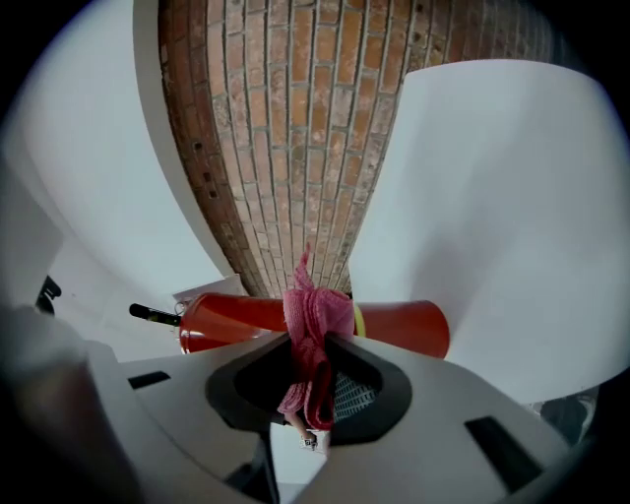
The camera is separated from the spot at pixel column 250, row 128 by 34.2 centimetres.
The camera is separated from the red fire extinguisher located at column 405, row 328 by 17.2 centimetres.
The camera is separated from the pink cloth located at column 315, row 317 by 10.0 centimetres.
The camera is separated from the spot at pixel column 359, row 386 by 6.5 centimetres.
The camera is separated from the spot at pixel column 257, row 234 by 69.3 centimetres.
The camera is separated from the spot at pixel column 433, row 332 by 16.5 centimetres.
